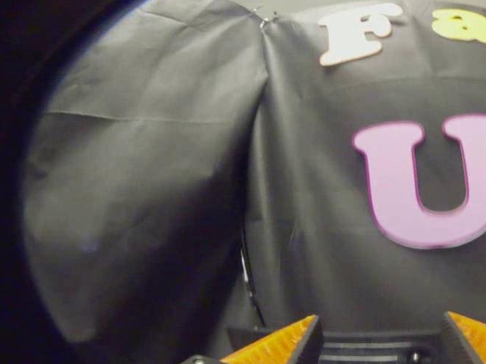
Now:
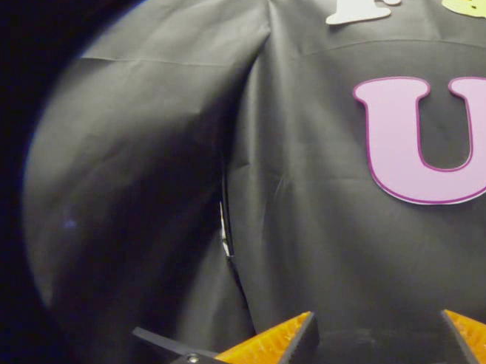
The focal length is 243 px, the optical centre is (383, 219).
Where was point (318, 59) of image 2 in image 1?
[317, 103]
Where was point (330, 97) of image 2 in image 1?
[332, 145]
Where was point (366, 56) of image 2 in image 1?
[362, 100]
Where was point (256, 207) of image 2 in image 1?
[273, 257]
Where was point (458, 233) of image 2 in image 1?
[458, 272]
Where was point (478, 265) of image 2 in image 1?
[478, 299]
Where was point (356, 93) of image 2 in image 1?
[355, 142]
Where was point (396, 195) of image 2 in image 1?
[398, 241]
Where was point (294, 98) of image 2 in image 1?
[297, 148]
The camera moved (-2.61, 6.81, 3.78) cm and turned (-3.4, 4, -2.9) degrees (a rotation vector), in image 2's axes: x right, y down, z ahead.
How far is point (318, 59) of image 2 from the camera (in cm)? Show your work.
Same point in image 1: (317, 103)
Lens distortion: too large to triangulate
Depth by eye: about 40.3 cm
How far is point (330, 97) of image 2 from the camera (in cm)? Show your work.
Same point in image 1: (332, 145)
Lens distortion: too large to triangulate
Depth by eye: about 40.9 cm
